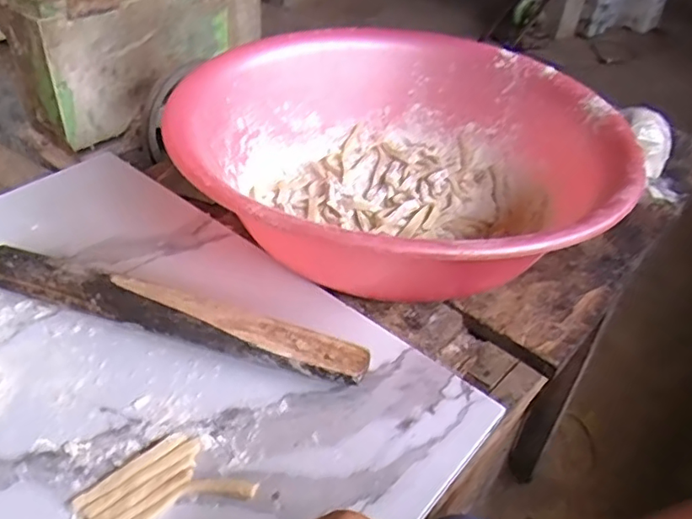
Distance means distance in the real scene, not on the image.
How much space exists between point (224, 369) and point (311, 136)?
35.0 cm

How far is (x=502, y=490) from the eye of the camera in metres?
1.314

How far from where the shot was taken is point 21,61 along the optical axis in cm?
93.1

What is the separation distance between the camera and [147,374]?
43.3 cm

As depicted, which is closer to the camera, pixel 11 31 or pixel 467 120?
pixel 467 120

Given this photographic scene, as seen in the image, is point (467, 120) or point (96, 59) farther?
point (96, 59)

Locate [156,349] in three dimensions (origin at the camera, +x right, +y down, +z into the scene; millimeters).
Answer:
(-142, 67, 453)

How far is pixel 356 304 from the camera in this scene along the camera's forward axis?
51.5 centimetres

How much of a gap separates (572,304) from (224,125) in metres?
0.374

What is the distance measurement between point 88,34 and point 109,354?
64.3 cm

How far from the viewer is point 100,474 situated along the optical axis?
0.376 metres

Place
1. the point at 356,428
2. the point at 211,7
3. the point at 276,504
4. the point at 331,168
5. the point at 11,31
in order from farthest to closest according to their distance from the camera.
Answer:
1. the point at 211,7
2. the point at 11,31
3. the point at 331,168
4. the point at 356,428
5. the point at 276,504

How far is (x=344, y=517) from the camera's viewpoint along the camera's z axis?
281mm

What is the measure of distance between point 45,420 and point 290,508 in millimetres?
176

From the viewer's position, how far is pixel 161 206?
23.34 inches

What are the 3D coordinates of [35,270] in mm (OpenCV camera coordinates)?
(-237, 9, 464)

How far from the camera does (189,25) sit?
1047 millimetres

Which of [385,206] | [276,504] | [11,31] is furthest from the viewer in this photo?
[11,31]

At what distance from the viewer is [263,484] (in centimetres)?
37.6

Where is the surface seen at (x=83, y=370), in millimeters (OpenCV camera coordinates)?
(-188, 80, 435)

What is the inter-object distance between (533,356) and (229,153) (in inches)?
13.64

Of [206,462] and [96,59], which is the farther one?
[96,59]

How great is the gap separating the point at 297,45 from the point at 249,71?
7.6cm
